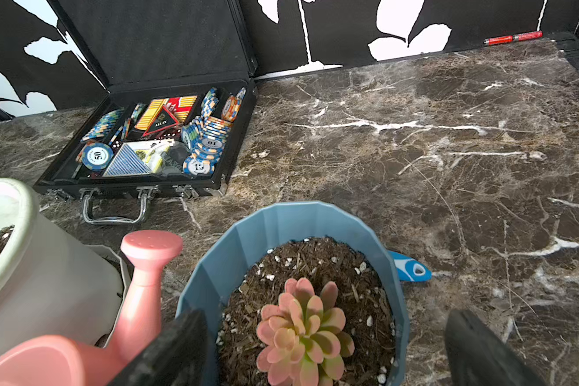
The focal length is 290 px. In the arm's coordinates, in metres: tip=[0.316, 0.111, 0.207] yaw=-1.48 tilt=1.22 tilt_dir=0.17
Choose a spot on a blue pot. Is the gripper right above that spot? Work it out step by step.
Blue pot: pixel (206, 278)
Spot straight below the gripper: (361, 378)
Gap right in the image ≈ -0.095 m
Gap up in the image ≈ 0.048 m
Image right, in the arm's axes = (cos(yaw), sin(yaw)) = (cos(-1.48), sin(-1.48)) = (0.091, -0.996)
Image up, in the arm's axes = (-sin(yaw), cos(yaw)) = (0.996, 0.091)
Move = gap right * image right + gap up * image up = -0.095 * (0.091, -0.996) + 0.048 * (0.996, 0.091) = (0.039, 0.099) m
Goal = tip + move = (0.316, 0.111) + (0.039, 0.099) = (0.355, 0.210) m
Distance to move = sqrt(0.039^2 + 0.099^2) = 0.106 m
Lined up (within 0.02 m)? 0.106 >= 0.02, so no
